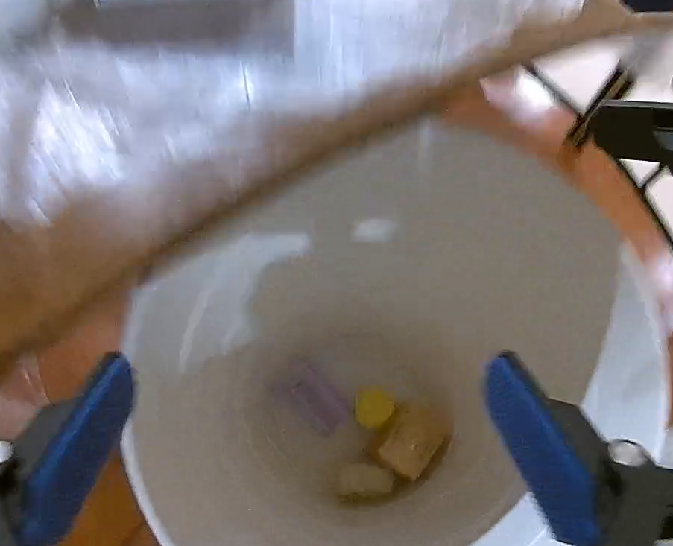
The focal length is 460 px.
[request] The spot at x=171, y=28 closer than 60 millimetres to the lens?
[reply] nope
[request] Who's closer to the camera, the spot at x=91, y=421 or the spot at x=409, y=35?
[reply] the spot at x=91, y=421
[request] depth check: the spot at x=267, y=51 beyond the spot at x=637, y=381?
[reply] nope
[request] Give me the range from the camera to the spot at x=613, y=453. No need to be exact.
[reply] 71 millimetres
